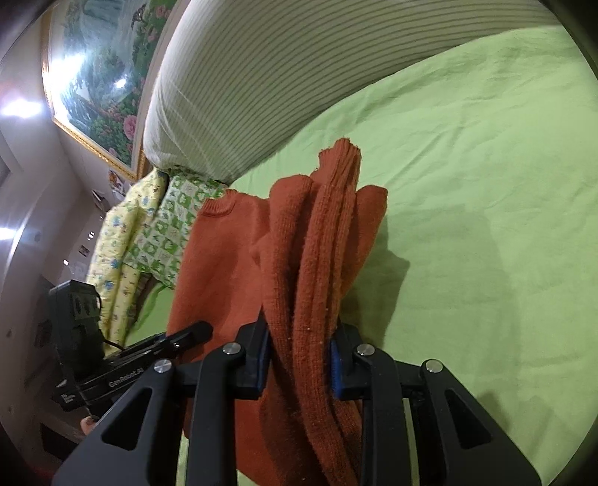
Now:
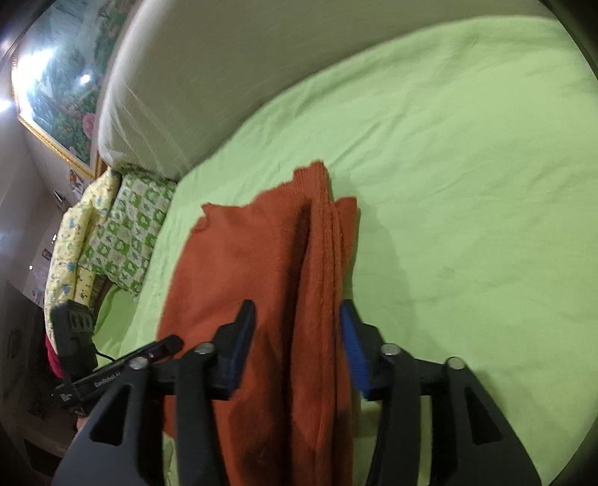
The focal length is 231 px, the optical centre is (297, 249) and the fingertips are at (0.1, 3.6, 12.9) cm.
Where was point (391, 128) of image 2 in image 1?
[452, 140]
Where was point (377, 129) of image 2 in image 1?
[439, 141]
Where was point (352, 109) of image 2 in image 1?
[413, 120]
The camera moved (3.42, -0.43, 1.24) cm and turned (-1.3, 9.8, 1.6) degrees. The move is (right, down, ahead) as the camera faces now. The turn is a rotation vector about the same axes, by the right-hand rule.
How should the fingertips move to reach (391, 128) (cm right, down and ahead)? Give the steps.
Match in image 1: (452, 140)
Lens distortion: too large to triangulate
Estimated depth ≈ 18.8 cm
Right of the camera ≈ 9.1 cm
Down from the camera ≈ -11.8 cm
Offset = (right, down, depth) - fingertips = (9.1, -11.8, 18.8) - (0.1, 3.6, 12.9) = (9.0, -15.4, 5.9) cm
Between the fingers? no
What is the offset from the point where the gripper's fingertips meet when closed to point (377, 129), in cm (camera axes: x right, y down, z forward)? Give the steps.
Match in image 1: (439, 141)
Lens distortion: too large to triangulate
Estimated depth ≈ 20.0 cm
Right of the camera ≈ 8.0 cm
Down from the camera ≈ -12.1 cm
Offset = (right, down, depth) - fingertips = (8.0, -12.1, 20.0) - (0.1, 3.6, 12.9) = (7.9, -15.7, 7.1) cm
Between the fingers? no
